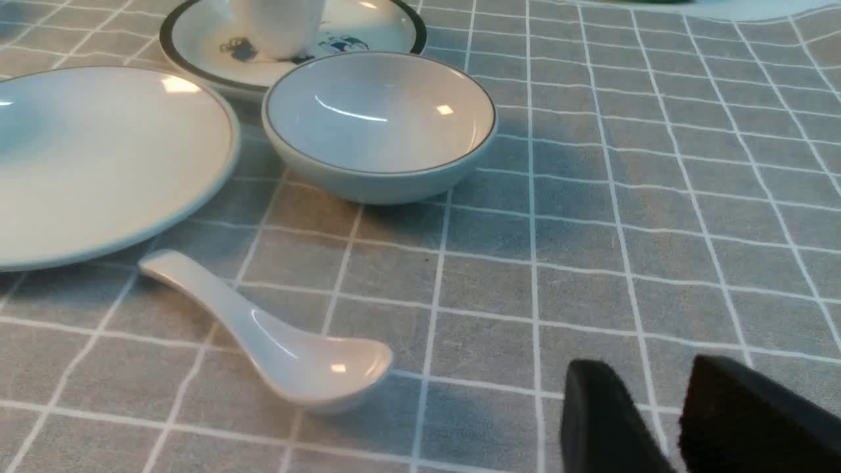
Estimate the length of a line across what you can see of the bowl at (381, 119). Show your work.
True size ≈ 12.2 cm
Edges: (264, 128), (496, 128)
Size in pixels = 496 − 264 = 232 px
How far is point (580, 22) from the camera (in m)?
0.537
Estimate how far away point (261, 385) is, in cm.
25.1
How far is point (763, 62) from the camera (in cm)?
50.3
